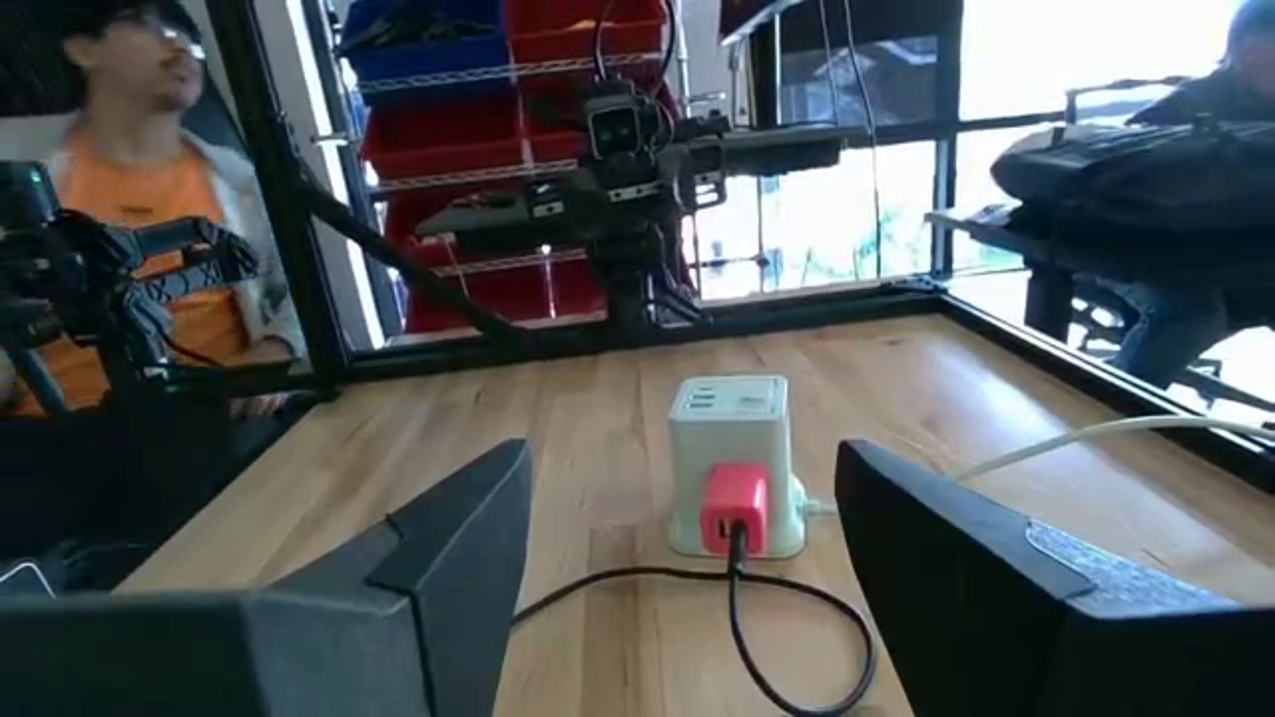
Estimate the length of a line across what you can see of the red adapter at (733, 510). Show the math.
Physical size ≈ 3.3 cm
Edge pixels: (702, 510), (767, 510)
Size in pixels = 767 - 702 = 65 px
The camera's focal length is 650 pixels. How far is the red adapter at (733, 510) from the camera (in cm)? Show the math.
Depth = focal length * physical size / size in pixels = 650 * 3.3 / 65 = 33.0 cm
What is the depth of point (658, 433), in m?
0.55
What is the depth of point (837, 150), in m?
1.14
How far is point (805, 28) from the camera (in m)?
3.22
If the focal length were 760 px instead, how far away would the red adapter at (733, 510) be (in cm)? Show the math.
Depth = focal length * physical size / size in pixels = 760 * 3.3 / 65 = 38.6 cm
